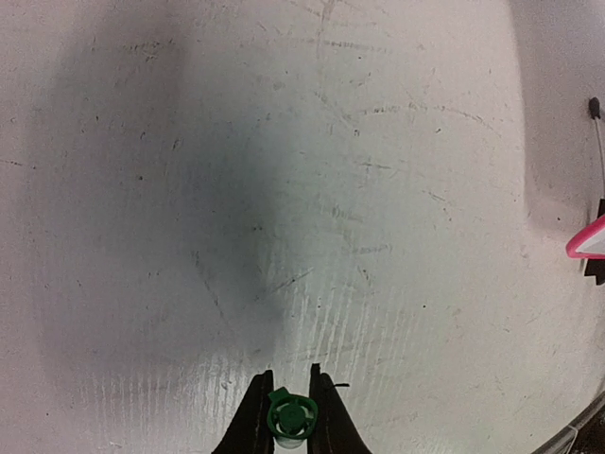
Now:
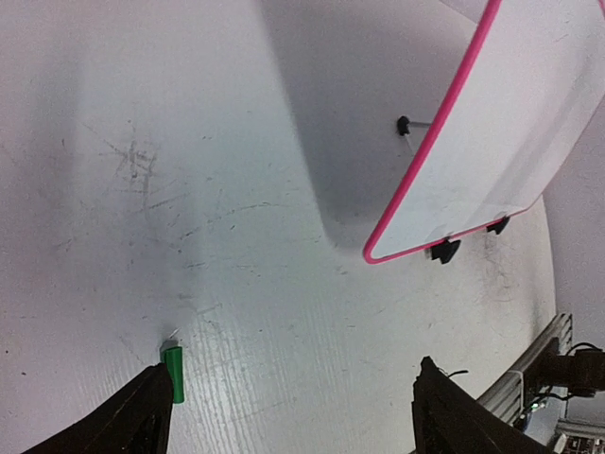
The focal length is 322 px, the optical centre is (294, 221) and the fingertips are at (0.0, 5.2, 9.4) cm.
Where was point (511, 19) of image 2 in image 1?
out of view
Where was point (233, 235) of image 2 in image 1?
[436, 142]
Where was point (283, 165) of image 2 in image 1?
[502, 81]
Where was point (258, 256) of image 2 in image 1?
[456, 190]
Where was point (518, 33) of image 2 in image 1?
out of view
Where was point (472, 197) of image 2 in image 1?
out of view
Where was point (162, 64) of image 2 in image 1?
out of view
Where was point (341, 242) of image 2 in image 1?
[533, 214]
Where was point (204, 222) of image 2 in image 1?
[404, 104]
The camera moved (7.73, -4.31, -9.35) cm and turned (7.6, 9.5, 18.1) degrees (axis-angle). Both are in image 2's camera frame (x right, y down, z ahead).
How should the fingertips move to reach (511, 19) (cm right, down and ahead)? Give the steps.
Same point in image 1: out of view, so can't triangulate
Depth by eye ≈ 12.9 cm
Right of the camera ≈ 12.3 cm
Down from the camera ≈ -11.4 cm
Offset = (right, down, depth) - fingertips = (12.3, -11.4, 12.9) - (0.0, 5.2, 9.4) = (12.3, -16.6, 3.5) cm
Would closing now pinch that exact spot? no
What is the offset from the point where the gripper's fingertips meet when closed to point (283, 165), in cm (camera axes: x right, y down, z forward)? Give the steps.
Same point in image 1: (502, 81)
Lens distortion: too large to triangulate
Depth by eye ≈ 27.2 cm
Right of the camera = (x - centre x) · depth / focal length = (283 - 294) · 27.2 / 322 = -0.9 cm
Down from the camera = (y - centre y) · depth / focal length = (165 - 221) · 27.2 / 322 = -4.7 cm
Offset = (right, down, depth) - fingertips = (-0.9, -4.7, 27.2) - (0.0, 5.2, 9.4) = (-0.9, -9.9, 17.8) cm
Would closing now pinch that exact spot? no
